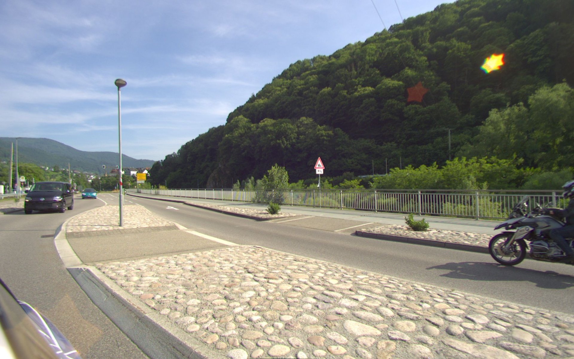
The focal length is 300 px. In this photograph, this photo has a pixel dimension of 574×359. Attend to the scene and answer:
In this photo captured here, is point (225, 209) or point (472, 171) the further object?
point (472, 171)

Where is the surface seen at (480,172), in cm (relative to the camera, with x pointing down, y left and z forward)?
(-81, -2862, 4313)

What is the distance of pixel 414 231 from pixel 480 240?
8.16ft

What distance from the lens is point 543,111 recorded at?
56698 mm

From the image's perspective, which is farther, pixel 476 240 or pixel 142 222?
pixel 142 222

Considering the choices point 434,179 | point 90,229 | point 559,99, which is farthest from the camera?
point 559,99

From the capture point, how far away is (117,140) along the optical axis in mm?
10704

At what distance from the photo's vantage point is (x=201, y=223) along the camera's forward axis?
13579 mm

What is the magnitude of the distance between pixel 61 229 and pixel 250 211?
10.7 metres

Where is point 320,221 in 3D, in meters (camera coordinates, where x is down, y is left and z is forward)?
(1.93, -1.73, 13.67)

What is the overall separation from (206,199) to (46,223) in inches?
850

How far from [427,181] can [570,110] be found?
2945 cm

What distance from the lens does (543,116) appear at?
2188 inches

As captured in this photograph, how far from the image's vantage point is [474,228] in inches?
414

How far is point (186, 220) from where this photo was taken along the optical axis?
599 inches

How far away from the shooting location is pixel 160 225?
1154 centimetres

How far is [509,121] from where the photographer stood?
62.3 m

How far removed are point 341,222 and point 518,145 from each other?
64.0 m

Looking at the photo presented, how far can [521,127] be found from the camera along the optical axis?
58.6m

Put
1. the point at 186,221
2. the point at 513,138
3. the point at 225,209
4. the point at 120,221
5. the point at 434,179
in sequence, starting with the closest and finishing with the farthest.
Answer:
1. the point at 120,221
2. the point at 186,221
3. the point at 225,209
4. the point at 434,179
5. the point at 513,138

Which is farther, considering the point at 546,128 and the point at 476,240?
the point at 546,128

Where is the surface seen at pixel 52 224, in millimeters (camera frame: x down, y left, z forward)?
(1903, 9857, 12764)

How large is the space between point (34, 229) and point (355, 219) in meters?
13.1
